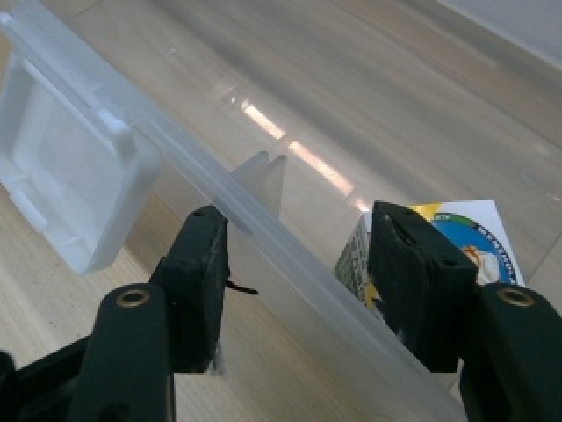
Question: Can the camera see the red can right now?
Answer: no

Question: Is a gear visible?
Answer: no

Question: Please tell me the depth of the surface at column 232, row 115 as seen from the camera. (in millimeters) Just the number.
Answer: 220

